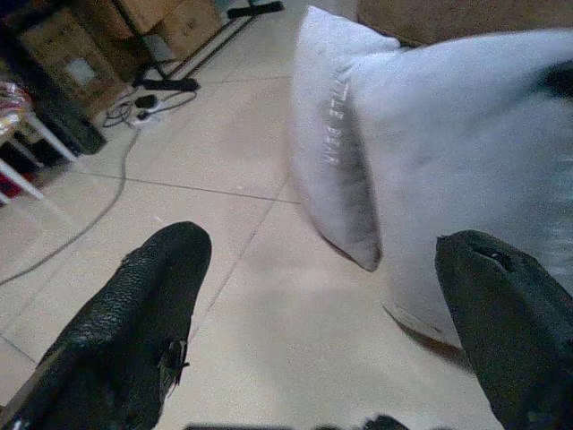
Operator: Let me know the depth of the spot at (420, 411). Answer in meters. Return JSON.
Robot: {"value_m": 0.526}
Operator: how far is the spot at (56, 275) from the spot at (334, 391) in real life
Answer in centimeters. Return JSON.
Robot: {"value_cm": 86.8}
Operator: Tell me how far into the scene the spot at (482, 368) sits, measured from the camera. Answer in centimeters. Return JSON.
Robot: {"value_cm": 8.2}
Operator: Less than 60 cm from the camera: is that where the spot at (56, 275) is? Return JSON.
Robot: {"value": false}
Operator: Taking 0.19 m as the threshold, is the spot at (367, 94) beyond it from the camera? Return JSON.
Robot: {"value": true}
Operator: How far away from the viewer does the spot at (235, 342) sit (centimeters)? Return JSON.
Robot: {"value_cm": 70.1}
